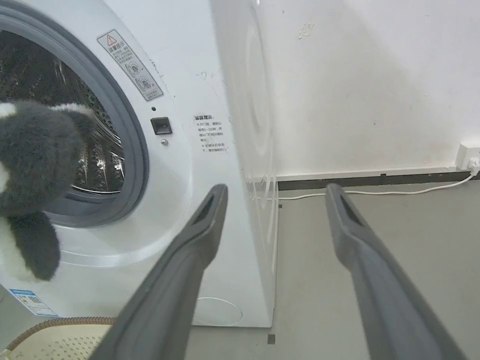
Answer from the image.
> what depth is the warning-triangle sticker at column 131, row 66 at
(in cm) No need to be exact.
Approx. 29 cm.
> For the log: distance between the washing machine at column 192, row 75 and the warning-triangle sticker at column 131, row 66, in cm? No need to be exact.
Approx. 8 cm.
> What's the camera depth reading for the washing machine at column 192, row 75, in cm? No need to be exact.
Approx. 26 cm.
